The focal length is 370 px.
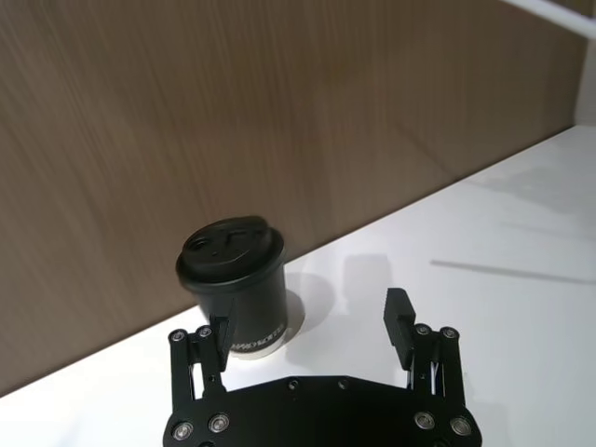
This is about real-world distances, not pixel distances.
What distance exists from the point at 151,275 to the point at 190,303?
0.055 metres

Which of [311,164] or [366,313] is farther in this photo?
[311,164]

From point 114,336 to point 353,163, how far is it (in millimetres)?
318

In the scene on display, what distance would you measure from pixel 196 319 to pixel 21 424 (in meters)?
0.158

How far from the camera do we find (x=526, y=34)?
0.481 metres

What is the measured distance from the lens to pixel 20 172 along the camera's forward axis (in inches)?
11.08

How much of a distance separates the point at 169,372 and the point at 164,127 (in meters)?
0.213

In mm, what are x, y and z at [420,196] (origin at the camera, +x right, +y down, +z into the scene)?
(170, -39, 506)

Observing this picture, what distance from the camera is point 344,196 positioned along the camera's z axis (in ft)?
1.445

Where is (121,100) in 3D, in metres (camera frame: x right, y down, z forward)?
(-0.142, -0.102, 0.295)

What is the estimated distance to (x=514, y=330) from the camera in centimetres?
28.1

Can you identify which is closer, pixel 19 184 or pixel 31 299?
pixel 19 184

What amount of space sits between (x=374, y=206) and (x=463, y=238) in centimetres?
11.8

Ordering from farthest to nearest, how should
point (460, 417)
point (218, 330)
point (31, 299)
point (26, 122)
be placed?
point (31, 299) → point (26, 122) → point (218, 330) → point (460, 417)

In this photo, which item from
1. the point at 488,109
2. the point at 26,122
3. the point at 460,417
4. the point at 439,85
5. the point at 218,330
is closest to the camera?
the point at 460,417

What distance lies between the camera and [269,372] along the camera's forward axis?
0.292 meters

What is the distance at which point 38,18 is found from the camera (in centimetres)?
25.3

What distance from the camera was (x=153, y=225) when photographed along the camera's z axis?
0.345 metres

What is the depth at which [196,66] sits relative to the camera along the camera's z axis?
12.28 inches

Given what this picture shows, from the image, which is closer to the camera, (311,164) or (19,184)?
(19,184)

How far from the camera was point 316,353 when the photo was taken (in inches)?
11.80

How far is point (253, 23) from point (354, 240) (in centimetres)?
24.7

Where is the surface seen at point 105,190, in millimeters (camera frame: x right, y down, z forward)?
(-165, -30, 315)
